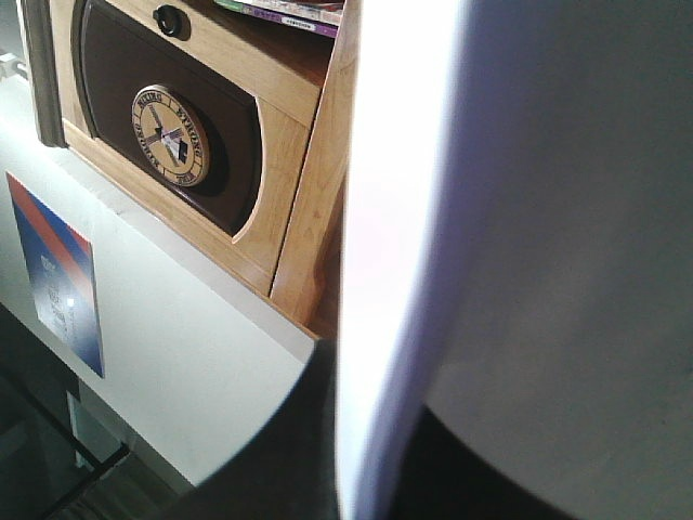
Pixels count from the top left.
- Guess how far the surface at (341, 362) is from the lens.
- 10.3 centimeters
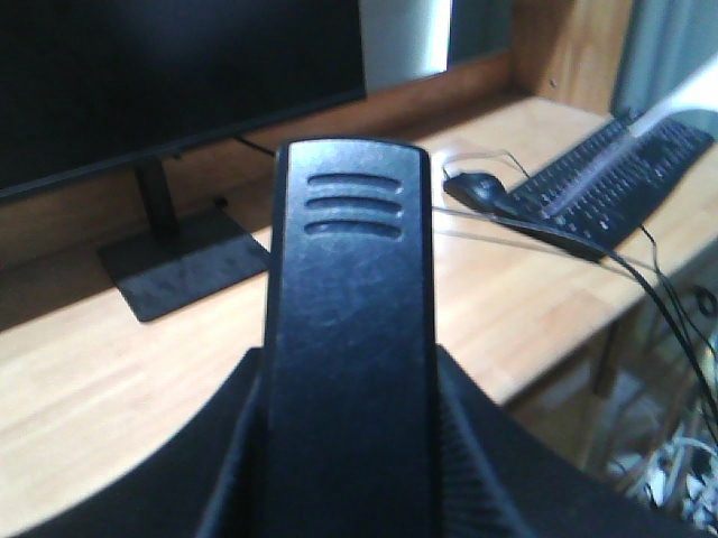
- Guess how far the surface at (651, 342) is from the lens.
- 79.6 centimeters
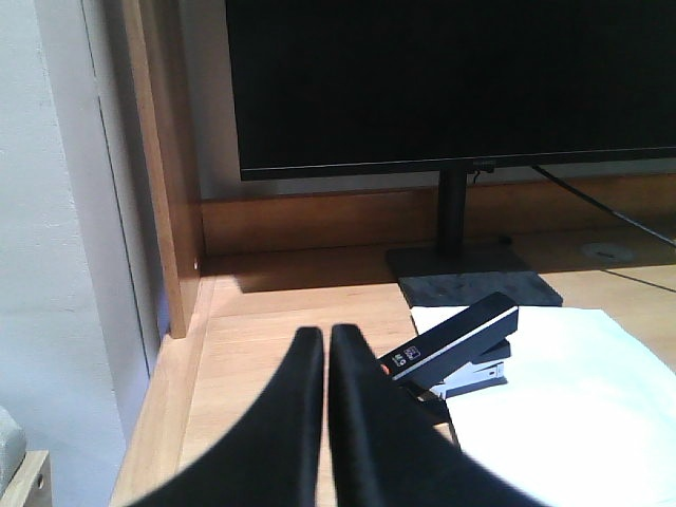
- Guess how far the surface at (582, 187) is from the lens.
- 79.1 centimeters
